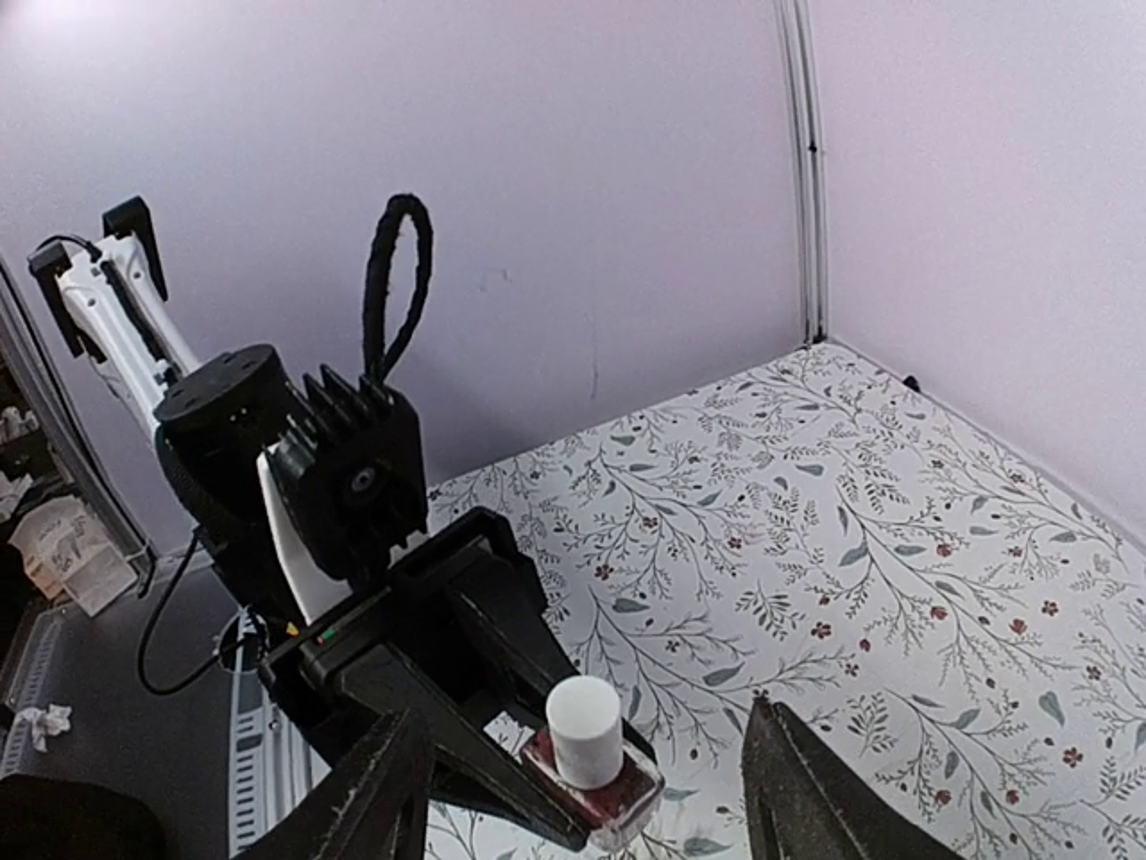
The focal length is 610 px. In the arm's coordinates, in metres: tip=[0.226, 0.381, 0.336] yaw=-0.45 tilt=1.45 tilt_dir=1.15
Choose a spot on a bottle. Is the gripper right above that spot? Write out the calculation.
Bottle: pixel (609, 798)
Where the gripper would land: (629, 840)
Error right in the image ≈ -0.003 m
Error up in the image ≈ 0.009 m
Image right, in the arm's axes = (cos(yaw), sin(yaw)) = (cos(-0.45), sin(-0.45)) = (0.900, -0.435)
Image up, in the arm's axes = (-sin(yaw), cos(yaw)) = (0.435, 0.900)
Move = error right × image right + error up × image up = -0.003 × (0.900, -0.435) + 0.009 × (0.435, 0.900) = (0.001, 0.009) m
Goal = tip + move = (0.226, 0.381) + (0.001, 0.009) = (0.227, 0.390) m
Distance to move = √(0.001² + 0.009²) = 0.009 m
Lined up (within 0.02 m)? 0.009 < 0.02, so yes
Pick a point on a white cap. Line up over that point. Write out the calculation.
White cap: pixel (584, 728)
Where the gripper would land: (629, 840)
Error right in the image ≈ -0.002 m
Error up in the image ≈ 0.011 m
Image right, in the arm's axes = (cos(yaw), sin(yaw)) = (cos(-0.45), sin(-0.45)) = (0.900, -0.435)
Image up, in the arm's axes = (-sin(yaw), cos(yaw)) = (0.435, 0.900)
Move = error right × image right + error up × image up = -0.002 × (0.900, -0.435) + 0.011 × (0.435, 0.900) = (0.003, 0.011) m
Goal = tip + move = (0.226, 0.381) + (0.003, 0.011) = (0.229, 0.392) m
Distance to move = √(0.003² + 0.011²) = 0.011 m
Lined up before the move (within 0.02 m)? 0.011 < 0.02, so yes
